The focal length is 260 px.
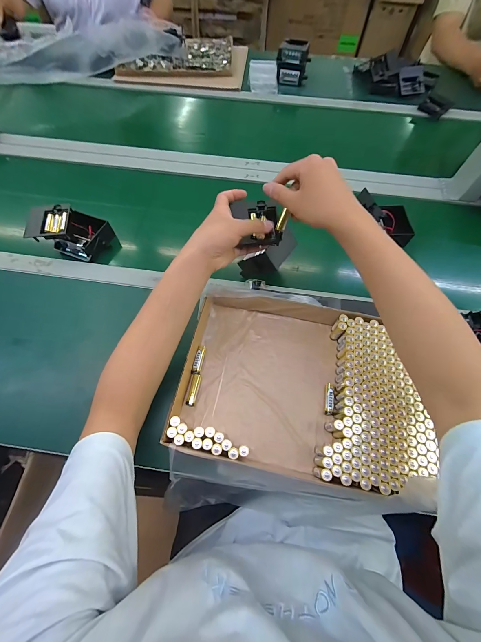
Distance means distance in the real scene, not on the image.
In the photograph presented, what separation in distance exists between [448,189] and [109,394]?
0.86 m

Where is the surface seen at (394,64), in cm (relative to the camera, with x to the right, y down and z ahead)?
(49.3, -82.1, 83.9)

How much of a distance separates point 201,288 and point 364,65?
41.91 inches

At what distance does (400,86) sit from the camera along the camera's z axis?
84.1 cm

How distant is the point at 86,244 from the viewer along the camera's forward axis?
1.718 ft

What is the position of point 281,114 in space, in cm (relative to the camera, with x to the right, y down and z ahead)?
(25.0, -124.7, 158.4)

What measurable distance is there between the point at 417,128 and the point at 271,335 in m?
1.47

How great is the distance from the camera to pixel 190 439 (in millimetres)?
352

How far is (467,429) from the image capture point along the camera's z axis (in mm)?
242

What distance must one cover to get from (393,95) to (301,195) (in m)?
0.86

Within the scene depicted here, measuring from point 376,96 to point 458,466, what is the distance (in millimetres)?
1084

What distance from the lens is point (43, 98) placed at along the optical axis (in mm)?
967

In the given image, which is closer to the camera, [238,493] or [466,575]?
[466,575]

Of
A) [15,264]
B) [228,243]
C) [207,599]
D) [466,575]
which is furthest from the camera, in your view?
[15,264]

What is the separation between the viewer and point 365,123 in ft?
4.50

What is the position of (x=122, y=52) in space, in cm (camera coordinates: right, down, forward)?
(-38.9, -88.1, 85.9)

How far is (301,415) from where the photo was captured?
41.7 cm

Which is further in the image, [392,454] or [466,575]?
[392,454]

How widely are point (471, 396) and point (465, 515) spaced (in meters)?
0.11

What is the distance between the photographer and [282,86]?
0.90m

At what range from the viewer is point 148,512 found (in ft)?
1.50

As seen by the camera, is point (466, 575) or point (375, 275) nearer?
point (466, 575)

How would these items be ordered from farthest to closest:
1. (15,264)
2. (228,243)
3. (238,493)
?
(15,264), (238,493), (228,243)
